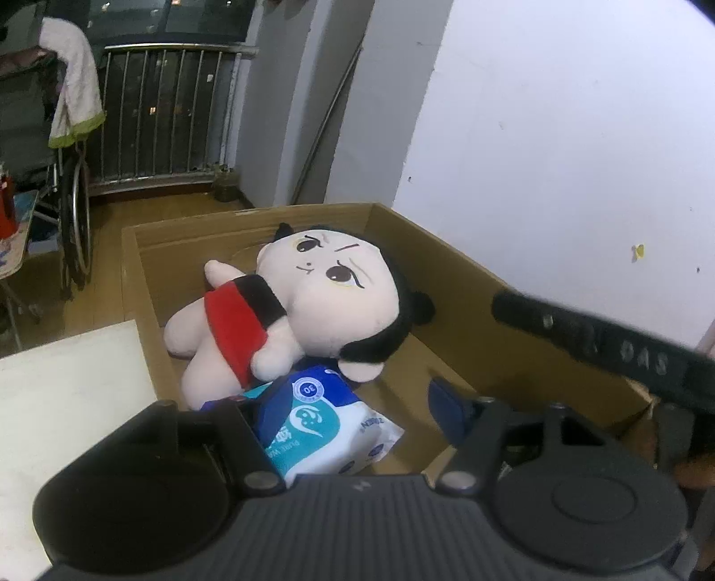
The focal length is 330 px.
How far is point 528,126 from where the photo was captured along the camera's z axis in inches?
32.89

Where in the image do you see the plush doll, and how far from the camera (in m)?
(313, 295), 0.257 m

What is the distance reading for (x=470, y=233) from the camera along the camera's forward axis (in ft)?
3.283

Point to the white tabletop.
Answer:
[67,393]

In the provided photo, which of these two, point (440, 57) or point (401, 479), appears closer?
point (401, 479)

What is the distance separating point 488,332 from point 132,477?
0.321 m

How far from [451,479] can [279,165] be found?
177.3 centimetres

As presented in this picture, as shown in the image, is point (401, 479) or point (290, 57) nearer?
point (401, 479)

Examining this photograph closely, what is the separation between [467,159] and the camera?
78.6 cm

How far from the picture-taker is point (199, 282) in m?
0.308

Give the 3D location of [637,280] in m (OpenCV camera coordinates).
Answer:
(1.033, -0.103, 0.927)

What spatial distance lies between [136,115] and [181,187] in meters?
0.626

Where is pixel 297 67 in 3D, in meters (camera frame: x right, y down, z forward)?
(-0.310, -1.170, 1.295)

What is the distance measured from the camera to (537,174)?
3.322 ft

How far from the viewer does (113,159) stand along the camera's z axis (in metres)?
1.534

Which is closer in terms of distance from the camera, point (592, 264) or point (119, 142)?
point (592, 264)

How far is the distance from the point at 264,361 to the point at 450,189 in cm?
75.0

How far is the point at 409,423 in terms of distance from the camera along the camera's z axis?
291mm

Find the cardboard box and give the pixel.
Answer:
[468, 285]

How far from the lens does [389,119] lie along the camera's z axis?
68.4cm
